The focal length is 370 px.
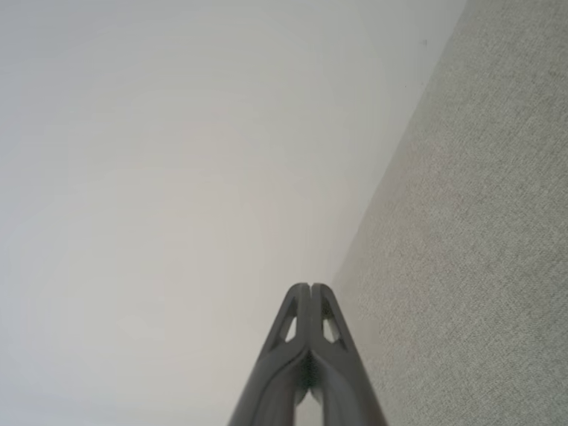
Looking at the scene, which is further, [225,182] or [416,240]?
[225,182]

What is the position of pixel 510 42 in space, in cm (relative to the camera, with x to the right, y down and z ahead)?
(14.7, -11.1, 23.3)

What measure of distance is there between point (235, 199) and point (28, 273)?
1.236 ft

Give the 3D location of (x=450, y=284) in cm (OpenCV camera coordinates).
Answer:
(10.5, 4.5, 22.5)

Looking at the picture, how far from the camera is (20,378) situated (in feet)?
2.408

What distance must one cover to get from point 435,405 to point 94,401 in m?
0.804

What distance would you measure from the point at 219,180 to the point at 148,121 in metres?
0.135

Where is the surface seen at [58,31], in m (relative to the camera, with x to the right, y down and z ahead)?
(-0.290, -0.233, 0.492)

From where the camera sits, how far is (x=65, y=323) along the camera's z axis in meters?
0.689

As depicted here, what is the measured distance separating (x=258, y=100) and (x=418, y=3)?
263 millimetres

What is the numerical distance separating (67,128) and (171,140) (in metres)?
0.143

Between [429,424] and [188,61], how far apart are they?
0.516m

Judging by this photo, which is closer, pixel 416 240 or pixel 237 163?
pixel 416 240

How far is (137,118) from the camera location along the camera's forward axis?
55.3cm

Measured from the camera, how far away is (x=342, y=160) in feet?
2.015

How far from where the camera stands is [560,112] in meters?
0.175

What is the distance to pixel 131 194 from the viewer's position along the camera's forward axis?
600mm

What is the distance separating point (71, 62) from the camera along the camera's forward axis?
511mm

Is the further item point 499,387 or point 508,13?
point 508,13

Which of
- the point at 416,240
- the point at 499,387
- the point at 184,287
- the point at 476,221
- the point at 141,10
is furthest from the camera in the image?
the point at 184,287

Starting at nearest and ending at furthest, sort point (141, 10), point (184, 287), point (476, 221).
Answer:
point (476, 221) → point (141, 10) → point (184, 287)

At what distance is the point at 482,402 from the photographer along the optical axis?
0.178 metres

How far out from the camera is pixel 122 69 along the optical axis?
20.55 inches
